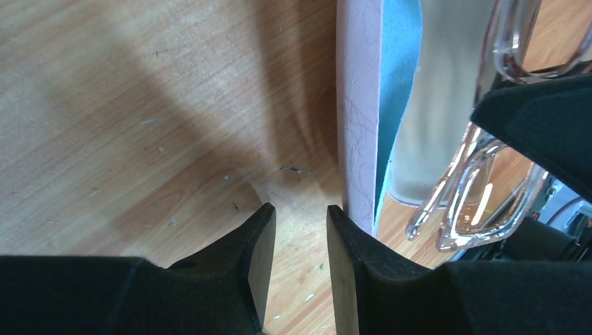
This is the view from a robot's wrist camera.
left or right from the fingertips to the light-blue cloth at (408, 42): Right.
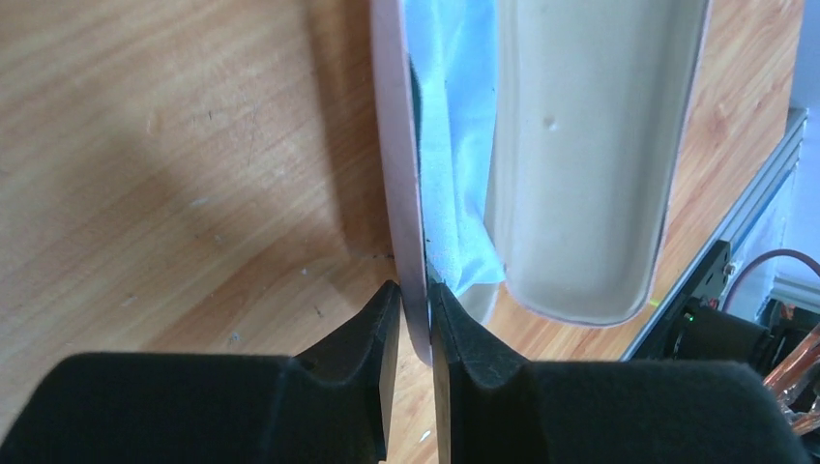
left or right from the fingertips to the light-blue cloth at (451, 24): Right.
